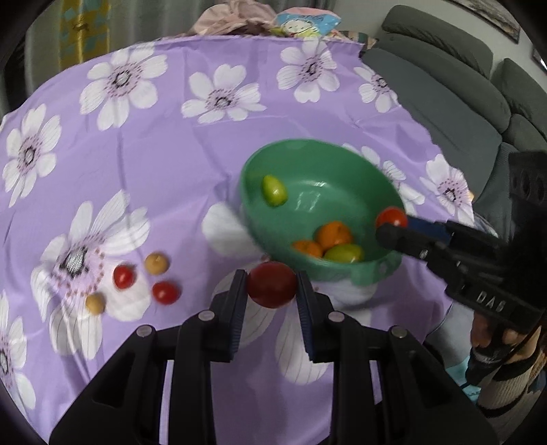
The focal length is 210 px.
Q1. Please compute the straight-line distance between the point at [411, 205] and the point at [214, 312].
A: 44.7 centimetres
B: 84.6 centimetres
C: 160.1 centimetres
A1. A: 44.7 centimetres

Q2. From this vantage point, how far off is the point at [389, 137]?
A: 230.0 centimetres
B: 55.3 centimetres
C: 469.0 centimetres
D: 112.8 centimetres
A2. B: 55.3 centimetres

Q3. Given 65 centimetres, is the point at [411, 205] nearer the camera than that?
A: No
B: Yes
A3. B: Yes

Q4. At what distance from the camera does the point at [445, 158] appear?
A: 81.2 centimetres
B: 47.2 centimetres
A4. B: 47.2 centimetres

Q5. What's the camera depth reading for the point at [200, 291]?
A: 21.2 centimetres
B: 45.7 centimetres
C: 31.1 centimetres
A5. A: 21.2 centimetres

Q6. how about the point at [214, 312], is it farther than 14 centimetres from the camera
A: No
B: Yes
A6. A: No

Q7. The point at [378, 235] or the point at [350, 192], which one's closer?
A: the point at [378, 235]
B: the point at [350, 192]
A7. A: the point at [378, 235]

